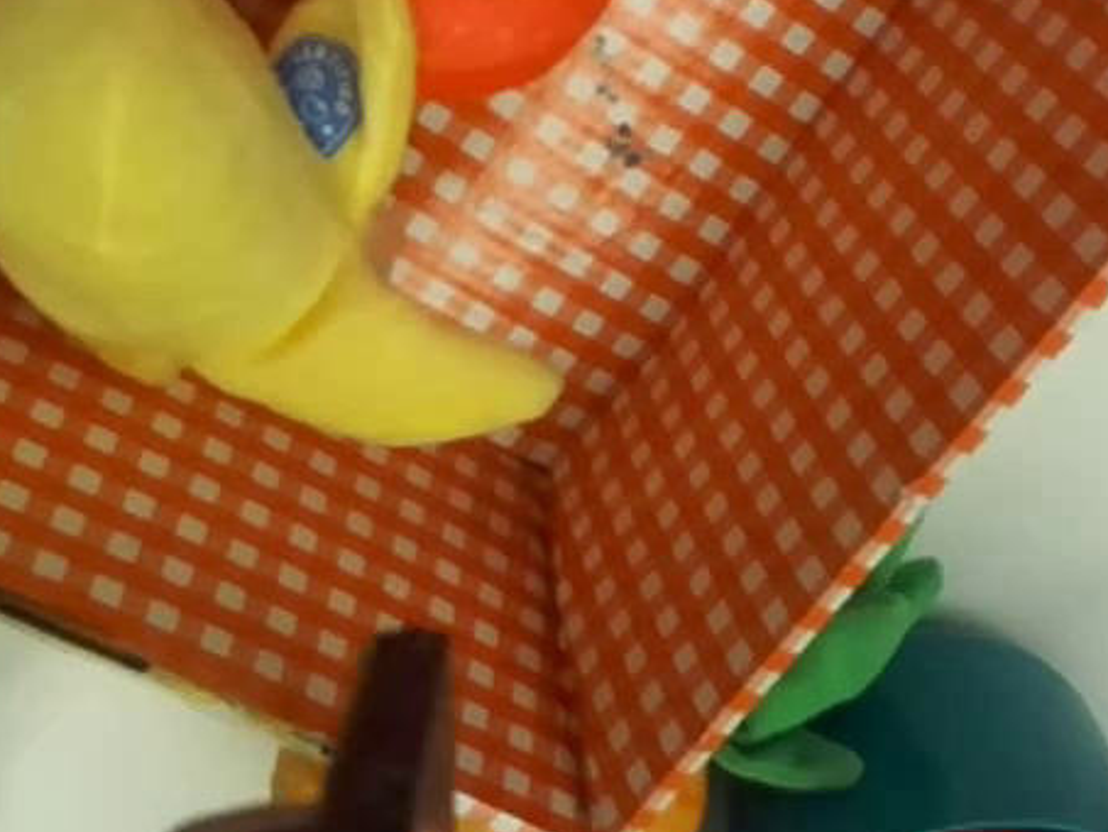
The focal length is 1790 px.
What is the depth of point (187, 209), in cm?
25.8
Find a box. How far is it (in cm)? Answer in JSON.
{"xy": [925, 69], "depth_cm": 34.5}
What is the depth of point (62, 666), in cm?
42.9
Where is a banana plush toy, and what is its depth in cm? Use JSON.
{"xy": [174, 160], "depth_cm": 25.2}
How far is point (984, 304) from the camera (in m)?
0.31
